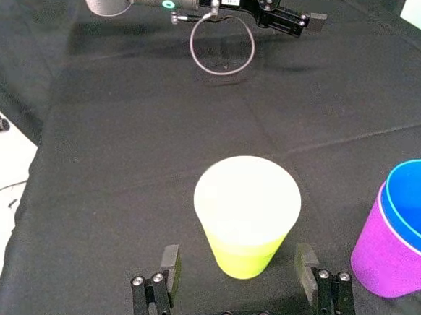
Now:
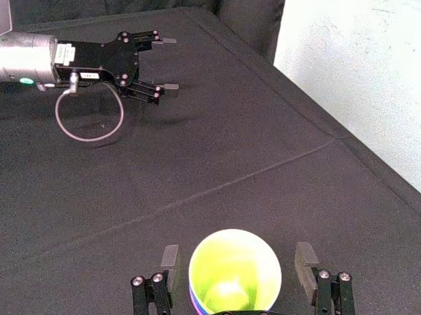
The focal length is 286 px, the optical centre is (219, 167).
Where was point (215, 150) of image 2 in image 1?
[350, 101]
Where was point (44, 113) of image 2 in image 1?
[171, 52]
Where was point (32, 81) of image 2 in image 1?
[173, 5]
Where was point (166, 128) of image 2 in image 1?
[292, 75]
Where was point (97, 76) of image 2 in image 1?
[237, 3]
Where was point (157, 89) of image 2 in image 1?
[302, 17]
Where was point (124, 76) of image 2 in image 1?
[269, 1]
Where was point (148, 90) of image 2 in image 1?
[293, 18]
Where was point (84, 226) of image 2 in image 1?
[210, 155]
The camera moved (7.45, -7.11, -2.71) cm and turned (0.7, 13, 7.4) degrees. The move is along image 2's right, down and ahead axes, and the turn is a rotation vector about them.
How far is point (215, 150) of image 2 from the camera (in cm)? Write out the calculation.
In image 1: (350, 101)
Lens distortion: small
Corrected for the turn = (350, 101) rotated by (-0.7, -13, -7.4) degrees = (269, 98)
Parallax in x = 269 − 215 = 54 px
Pixels from centre = 269 − 219 = 50 px
Depth = (focal length × move right − pixels from centre × move ahead) ÷ parallax = (286 × 7.45 − 50 × (-2.71)) ÷ 54 = (2130.7 − (-135.5)) ÷ 54 = 2266.2 ÷ 54 = 42.0 cm
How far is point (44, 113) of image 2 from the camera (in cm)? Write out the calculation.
In image 1: (171, 52)
Lens distortion: small
Corrected for the turn = (171, 52) rotated by (-0.7, -13, -7.4) degrees = (85, 60)
Parallax in y = 60 − 113 = -53 px
Pixels from centre = 60 − 167 = -107 px
Depth = (focal length × move down − pixels from centre × move ahead) ÷ parallax = (286 × (-7.11) − (-107) × (-2.71)) ÷ (-53) = (-2033.46 − 289.97) ÷ (-53) = -2323.43 ÷ (-53) = 43.8 cm
